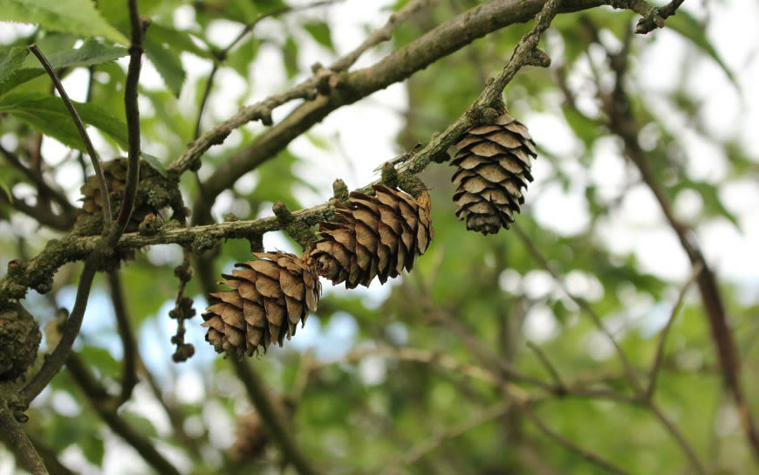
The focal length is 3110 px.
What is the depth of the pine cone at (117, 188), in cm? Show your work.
Edges: (81, 212), (157, 212)
True size ≈ 2.1 cm
Size in the image = 157 - 81 = 76 px
Distance = focal length * true size / size in the image = 3110 * 2.1 / 76 = 85.9 cm
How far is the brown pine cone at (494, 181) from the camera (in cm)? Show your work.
Edges: (497, 117), (496, 234)
True size ≈ 3.1 cm
Size in the image = sqrt((497 - 496)^2 + (234 - 117)^2) = 117 px
Distance = focal length * true size / size in the image = 3110 * 3.1 / 117 = 82.4 cm
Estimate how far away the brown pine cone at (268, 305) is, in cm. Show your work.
Edges: (205, 308), (317, 308)
True size ≈ 2.9 cm
Size in the image = 317 - 205 = 112 px
Distance = focal length * true size / size in the image = 3110 * 2.9 / 112 = 80.5 cm
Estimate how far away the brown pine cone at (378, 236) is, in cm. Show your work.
Edges: (312, 244), (430, 244)
True size ≈ 3.1 cm
Size in the image = 430 - 312 = 118 px
Distance = focal length * true size / size in the image = 3110 * 3.1 / 118 = 81.7 cm
